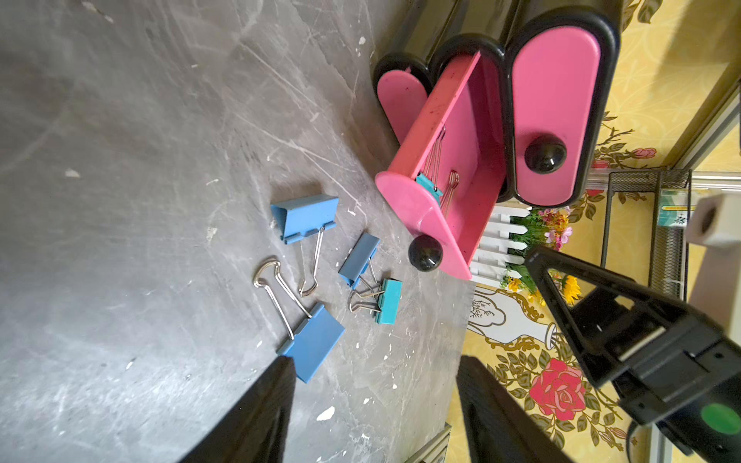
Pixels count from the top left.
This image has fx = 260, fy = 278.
Operator: Next: the knob at column 425, row 249 or the blue clip at column 302, row 216, which is closer to the camera?
Robot: blue clip
Operator: Is the breadth of the knob at column 425, row 249 smaller than 0.01 meters?
Robot: No
Operator: How wide is the blue clip at column 302, row 216 where the fingers would close on it? Answer in metres. Number only.
Robot: 0.029
Operator: Could you tell me how long the blue clip at column 302, row 216 is in the real world? Answer in metres. Number only.
Robot: 0.049
